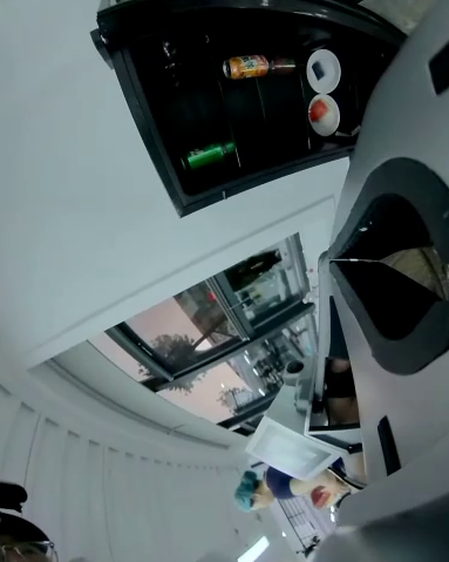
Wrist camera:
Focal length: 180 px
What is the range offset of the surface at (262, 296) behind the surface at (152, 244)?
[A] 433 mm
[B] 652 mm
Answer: B
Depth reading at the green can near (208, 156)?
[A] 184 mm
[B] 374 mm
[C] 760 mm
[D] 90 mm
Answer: B
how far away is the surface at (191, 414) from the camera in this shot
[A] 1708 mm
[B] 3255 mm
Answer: A
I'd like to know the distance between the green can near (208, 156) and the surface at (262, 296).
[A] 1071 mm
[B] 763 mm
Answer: A
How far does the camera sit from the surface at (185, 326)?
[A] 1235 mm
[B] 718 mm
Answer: A
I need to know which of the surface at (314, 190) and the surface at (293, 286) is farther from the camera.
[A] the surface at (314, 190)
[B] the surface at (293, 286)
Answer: B
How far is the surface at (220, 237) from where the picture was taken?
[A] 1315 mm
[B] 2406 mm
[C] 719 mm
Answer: C
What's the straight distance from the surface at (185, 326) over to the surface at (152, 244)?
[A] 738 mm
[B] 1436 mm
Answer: A
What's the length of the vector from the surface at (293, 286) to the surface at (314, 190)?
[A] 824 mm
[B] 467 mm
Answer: A
